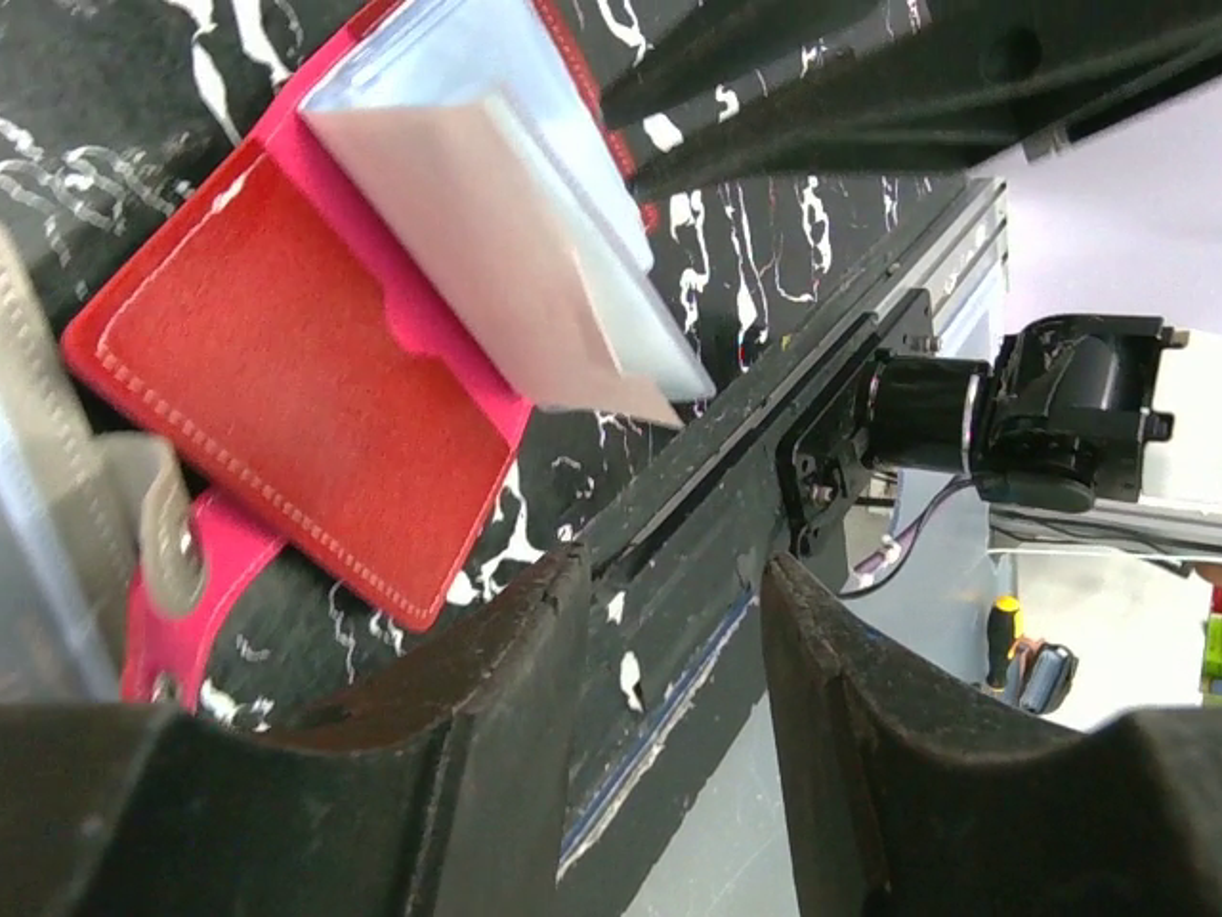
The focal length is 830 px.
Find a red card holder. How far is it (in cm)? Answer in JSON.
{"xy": [268, 339], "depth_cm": 16.5}
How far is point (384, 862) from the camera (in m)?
0.055
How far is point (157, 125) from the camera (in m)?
0.158
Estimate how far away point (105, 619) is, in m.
0.155
